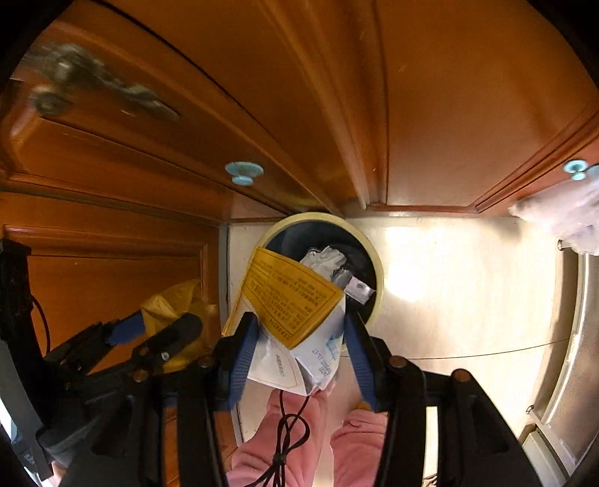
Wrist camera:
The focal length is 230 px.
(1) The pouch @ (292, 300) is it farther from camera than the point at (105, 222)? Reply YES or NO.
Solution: NO
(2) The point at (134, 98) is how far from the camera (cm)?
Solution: I'd estimate 7.5 cm.
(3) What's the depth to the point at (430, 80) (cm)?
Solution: Roughly 9.0 cm.
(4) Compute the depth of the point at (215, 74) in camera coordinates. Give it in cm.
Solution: Maybe 8.8 cm.
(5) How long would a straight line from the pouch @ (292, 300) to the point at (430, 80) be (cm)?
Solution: Roughly 15.7 cm.
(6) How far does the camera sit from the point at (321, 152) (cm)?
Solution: The camera is 20.0 cm from the point at (321, 152).
